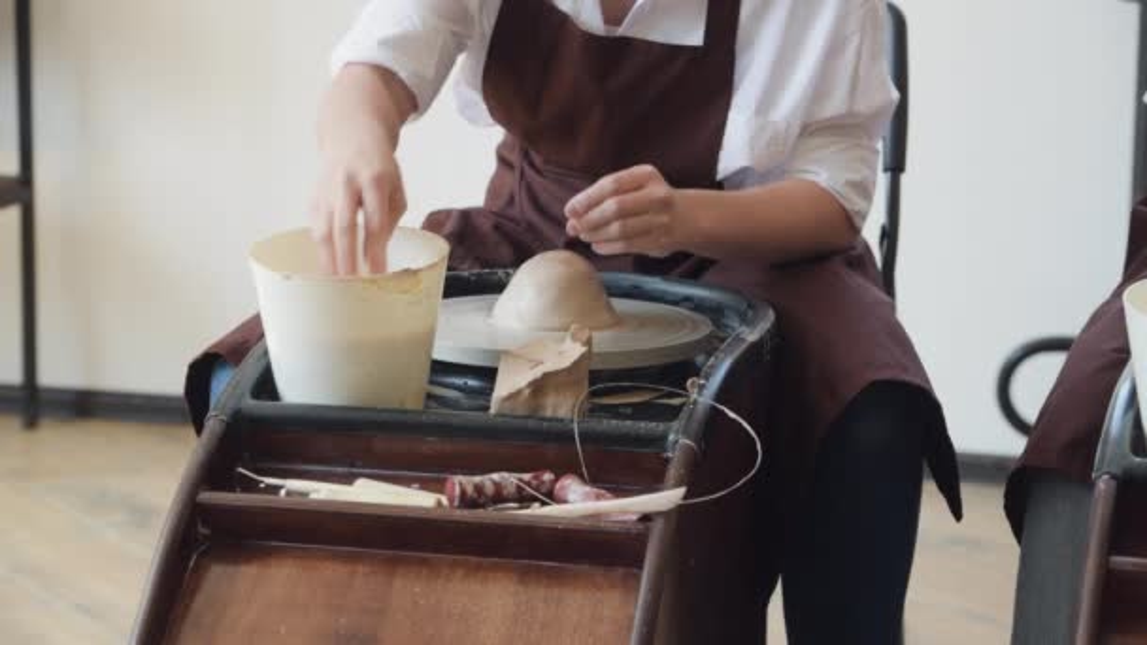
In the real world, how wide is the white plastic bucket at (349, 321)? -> 18 cm
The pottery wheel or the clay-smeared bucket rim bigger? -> the pottery wheel
